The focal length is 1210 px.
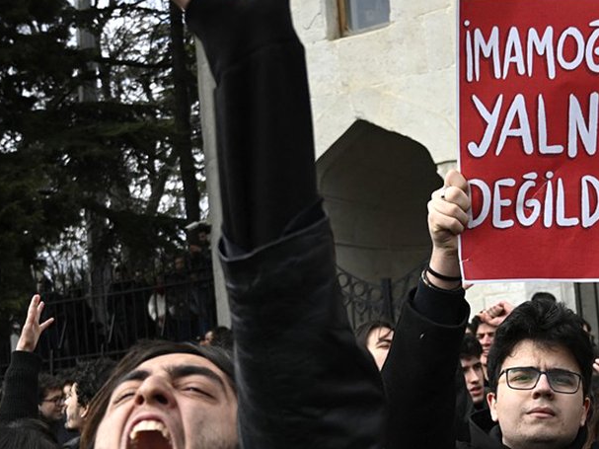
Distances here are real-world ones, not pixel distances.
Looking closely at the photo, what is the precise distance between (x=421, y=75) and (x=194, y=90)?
10674 mm

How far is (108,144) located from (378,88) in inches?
254

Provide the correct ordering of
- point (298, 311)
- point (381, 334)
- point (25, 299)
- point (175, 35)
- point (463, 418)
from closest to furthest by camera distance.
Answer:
point (298, 311)
point (463, 418)
point (381, 334)
point (25, 299)
point (175, 35)

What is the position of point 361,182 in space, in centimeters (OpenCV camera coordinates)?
(75, -51, 1465)

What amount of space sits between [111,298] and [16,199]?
1.91 metres

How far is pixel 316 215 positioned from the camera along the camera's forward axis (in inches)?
70.6

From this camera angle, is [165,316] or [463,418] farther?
[165,316]

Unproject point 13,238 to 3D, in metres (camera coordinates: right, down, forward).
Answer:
(-3.35, 0.18, 14.90)

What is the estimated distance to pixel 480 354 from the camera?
18.9ft

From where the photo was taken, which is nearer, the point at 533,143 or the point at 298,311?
the point at 298,311

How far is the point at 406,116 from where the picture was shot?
1304cm

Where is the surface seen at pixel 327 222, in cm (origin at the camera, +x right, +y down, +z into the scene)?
(4, 0, 181)

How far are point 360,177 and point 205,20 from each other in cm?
1283

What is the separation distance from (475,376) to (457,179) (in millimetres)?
2537

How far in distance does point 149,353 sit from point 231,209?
1.84 feet

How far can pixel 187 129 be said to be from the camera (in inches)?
812

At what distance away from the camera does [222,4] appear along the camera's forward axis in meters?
1.80

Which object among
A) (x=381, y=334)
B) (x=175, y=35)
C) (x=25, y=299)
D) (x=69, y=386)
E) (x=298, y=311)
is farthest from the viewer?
(x=175, y=35)

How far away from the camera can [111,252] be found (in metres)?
19.3

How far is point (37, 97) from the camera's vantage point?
61.5 feet

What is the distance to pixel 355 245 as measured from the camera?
14.7 m

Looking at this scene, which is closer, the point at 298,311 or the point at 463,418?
the point at 298,311

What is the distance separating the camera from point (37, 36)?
17.3 meters
